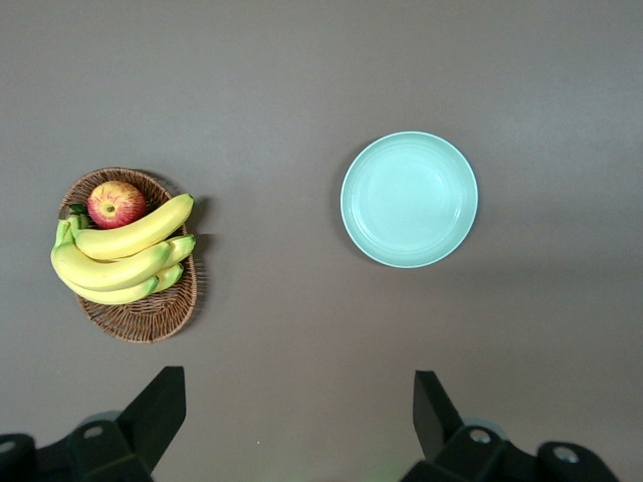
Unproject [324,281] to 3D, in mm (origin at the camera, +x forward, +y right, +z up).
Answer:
(623, -1, -58)

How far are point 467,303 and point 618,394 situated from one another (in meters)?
0.292

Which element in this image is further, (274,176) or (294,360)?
(294,360)

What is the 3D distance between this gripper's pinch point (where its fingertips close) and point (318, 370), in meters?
0.509

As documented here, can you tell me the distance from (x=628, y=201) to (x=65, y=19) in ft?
2.871

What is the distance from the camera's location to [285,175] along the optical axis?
1.956 feet

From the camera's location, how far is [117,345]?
666 millimetres

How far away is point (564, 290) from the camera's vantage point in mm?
602

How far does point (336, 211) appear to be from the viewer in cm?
60.1

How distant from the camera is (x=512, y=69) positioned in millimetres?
549

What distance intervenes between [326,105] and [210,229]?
10.28 inches

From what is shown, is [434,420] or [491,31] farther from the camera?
[491,31]

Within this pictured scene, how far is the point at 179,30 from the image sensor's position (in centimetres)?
56.5

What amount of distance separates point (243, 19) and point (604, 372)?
780 millimetres

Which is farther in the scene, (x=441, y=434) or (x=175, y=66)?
(x=175, y=66)

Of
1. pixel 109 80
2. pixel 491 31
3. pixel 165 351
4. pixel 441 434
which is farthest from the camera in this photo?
pixel 165 351

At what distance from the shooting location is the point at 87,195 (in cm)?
59.1

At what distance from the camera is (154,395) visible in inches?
4.91

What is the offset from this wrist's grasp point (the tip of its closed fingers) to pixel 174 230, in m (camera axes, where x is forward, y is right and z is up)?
(0.391, -0.205, 0.084)

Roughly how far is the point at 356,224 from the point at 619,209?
1.290ft

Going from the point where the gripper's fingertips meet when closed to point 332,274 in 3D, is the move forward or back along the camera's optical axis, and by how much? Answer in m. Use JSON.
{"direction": "forward", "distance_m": 0.456}

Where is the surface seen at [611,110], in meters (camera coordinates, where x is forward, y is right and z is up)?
(0.551, 0.409, 0.192)

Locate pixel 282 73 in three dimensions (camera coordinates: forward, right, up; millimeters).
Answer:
(568, -61, 252)

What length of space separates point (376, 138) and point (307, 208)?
0.482 feet

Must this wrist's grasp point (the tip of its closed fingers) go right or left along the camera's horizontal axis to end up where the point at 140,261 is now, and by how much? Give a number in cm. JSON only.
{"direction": "left", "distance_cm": 24.4}

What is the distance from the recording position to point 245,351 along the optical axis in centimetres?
65.4

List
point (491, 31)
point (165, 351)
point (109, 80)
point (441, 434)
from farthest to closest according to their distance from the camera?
point (165, 351), point (109, 80), point (491, 31), point (441, 434)
